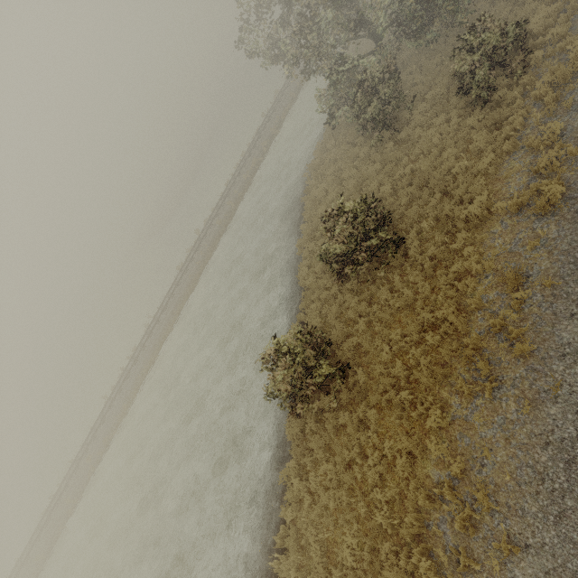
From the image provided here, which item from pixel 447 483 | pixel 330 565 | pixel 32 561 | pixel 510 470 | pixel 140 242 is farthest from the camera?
pixel 140 242

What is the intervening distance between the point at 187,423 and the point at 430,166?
752 inches

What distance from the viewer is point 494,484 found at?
642 centimetres

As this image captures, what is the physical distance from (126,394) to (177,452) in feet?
39.1

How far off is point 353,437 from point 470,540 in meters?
3.50

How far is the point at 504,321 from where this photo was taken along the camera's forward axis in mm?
7773

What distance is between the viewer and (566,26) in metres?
10.5

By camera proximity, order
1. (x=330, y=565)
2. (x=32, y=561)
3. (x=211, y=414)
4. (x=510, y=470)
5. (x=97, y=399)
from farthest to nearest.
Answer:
(x=97, y=399)
(x=32, y=561)
(x=211, y=414)
(x=330, y=565)
(x=510, y=470)

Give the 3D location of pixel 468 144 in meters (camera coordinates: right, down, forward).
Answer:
(7.31, -5.87, 11.78)

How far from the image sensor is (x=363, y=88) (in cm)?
1449

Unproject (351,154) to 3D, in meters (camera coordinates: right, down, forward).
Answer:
(3.80, -8.11, 17.48)

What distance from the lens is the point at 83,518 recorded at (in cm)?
2262

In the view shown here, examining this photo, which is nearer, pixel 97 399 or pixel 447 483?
pixel 447 483

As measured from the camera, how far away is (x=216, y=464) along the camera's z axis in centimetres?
1405

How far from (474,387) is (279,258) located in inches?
526

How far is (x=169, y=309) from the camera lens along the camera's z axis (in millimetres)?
28516

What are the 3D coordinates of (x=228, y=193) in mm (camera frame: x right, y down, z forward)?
(-6728, -10674, 32375)

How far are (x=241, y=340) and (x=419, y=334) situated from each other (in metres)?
11.0

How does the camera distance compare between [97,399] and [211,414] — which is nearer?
[211,414]

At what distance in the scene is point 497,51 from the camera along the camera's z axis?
36.1ft

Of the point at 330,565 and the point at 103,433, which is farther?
the point at 103,433

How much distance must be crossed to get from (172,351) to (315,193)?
17883 mm

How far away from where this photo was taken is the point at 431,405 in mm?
8164
